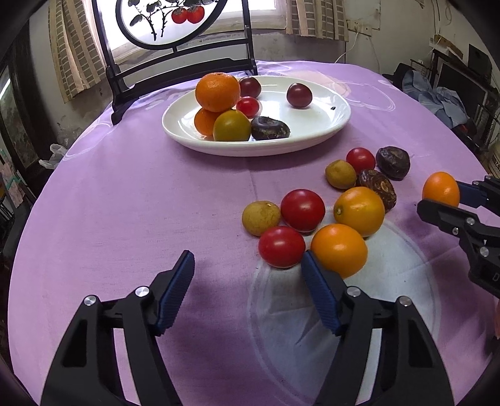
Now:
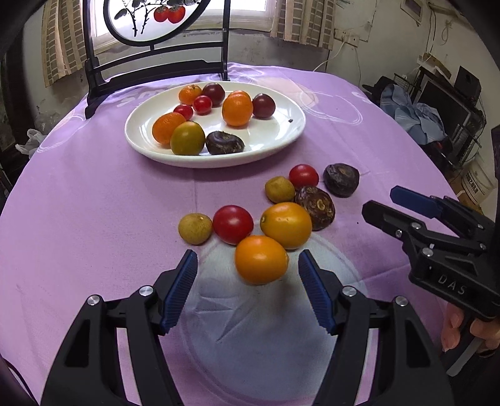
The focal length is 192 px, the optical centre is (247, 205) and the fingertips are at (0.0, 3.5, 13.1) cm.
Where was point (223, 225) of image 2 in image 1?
[294, 211]
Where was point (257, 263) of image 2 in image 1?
[338, 254]
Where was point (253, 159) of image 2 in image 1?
[307, 145]
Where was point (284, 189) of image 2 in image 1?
[346, 172]
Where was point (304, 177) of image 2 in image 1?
[362, 160]
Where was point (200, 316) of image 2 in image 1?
[275, 317]
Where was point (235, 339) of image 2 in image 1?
[314, 341]
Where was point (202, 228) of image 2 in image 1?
[271, 216]
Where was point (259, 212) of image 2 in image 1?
[326, 198]
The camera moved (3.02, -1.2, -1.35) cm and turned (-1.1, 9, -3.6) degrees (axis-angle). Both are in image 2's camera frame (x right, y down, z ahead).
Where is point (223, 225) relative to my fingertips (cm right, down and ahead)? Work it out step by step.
Same point in image 1: (294, 211)
Lens distortion: small
Corrected for the turn = (294, 211) rotated by (1.1, -9, 3.6) degrees = (263, 209)
Parallax in x = 263 − 223 = 40 px
Pixels from centre = 263 − 247 = 16 px
Depth = (focal length × move right − pixels from centre × move ahead) / parallax = (192 × 3.02 − 16 × (-1.35)) / 40 = (579.84 − (-21.6)) / 40 = 601.44 / 40 = 15.0 cm
Right of the camera = (x − centre x) × depth / focal length = (223 − 247) × 15.0 / 192 = -1.9 cm
Down from the camera = (y − centre y) × depth / focal length = (225 − 205) × 15.0 / 192 = 1.6 cm
From the fingertips = (right, down, depth) − fingertips = (-1.9, 1.6, 15.0) − (0.0, 3.5, 13.1) = (-1.9, -1.9, 1.9) cm
Would closing now pinch that exact spot? no
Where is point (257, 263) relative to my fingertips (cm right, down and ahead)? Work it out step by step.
Same point in image 1: (338, 254)
Lens distortion: too large to triangulate
Depth by eye ≈ 12.1 cm
Right of the camera ≈ 0.7 cm
Down from the camera ≈ 3.8 cm
From the fingertips = (right, down, depth) − fingertips = (0.7, 3.8, 12.1) − (0.0, 3.5, 13.1) = (0.7, 0.3, -1.0) cm
Would closing now pinch that exact spot? yes
